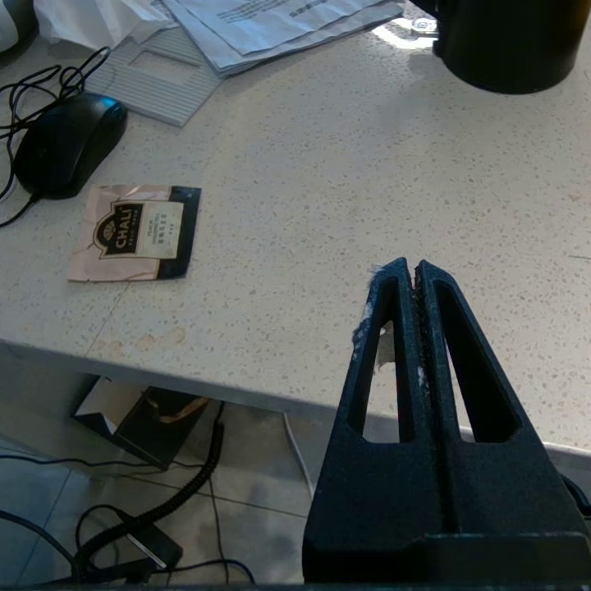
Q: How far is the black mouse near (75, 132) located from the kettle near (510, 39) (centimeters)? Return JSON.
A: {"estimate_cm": 38.6}
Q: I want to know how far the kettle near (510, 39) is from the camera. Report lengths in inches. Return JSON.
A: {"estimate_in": 18.2}
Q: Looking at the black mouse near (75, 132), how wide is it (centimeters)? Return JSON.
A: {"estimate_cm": 6.7}
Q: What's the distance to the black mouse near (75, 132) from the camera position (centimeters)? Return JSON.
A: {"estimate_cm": 45.3}
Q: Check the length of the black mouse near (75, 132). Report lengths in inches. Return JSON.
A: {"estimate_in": 4.4}
